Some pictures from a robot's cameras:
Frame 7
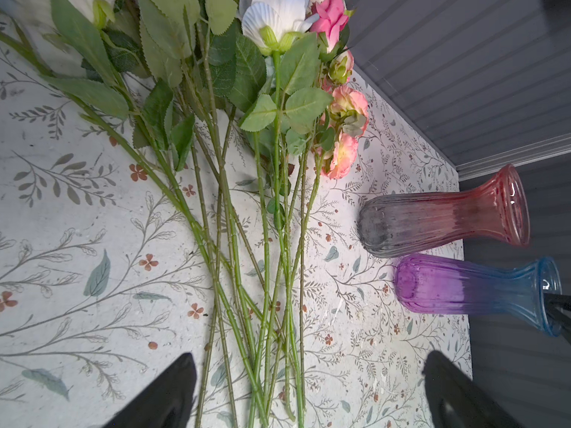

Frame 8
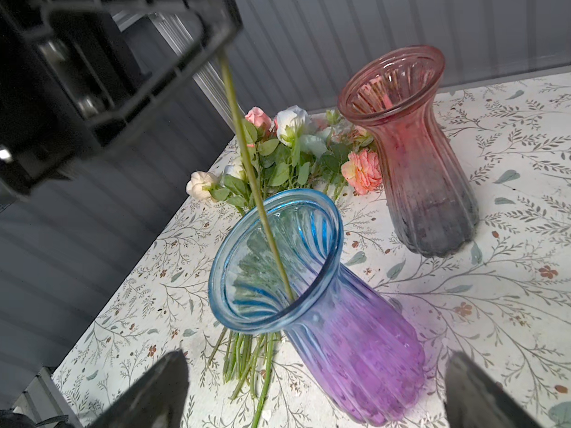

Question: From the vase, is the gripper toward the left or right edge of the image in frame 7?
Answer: left

